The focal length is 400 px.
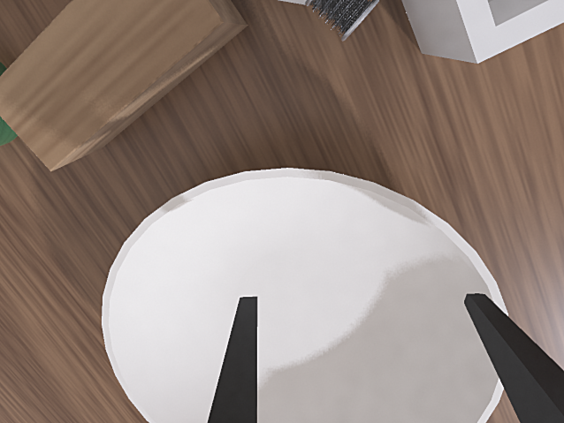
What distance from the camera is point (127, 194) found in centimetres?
18.6

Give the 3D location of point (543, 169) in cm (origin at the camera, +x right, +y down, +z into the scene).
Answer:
(10.3, -1.7, 15.9)

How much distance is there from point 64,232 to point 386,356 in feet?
0.555

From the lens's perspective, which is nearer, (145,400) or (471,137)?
(471,137)

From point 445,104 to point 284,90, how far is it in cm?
6.2

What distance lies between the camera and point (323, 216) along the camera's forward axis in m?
0.170

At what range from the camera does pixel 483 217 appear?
169 mm

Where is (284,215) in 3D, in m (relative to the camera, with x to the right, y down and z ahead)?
(0.001, 0.002, 0.172)

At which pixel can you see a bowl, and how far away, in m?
(321, 304), 0.192 m

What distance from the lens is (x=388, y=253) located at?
6.80 inches

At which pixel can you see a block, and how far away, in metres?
(106, 70), 0.128 metres

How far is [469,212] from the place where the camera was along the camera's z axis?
0.555 ft

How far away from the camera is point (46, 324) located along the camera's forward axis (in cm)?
22.5

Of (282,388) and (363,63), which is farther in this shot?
(282,388)

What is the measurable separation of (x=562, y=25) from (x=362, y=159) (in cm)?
8.1

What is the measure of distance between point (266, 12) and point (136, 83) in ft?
0.183

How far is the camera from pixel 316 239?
0.586ft

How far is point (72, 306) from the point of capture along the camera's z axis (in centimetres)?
21.8

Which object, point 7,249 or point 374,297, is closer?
point 374,297
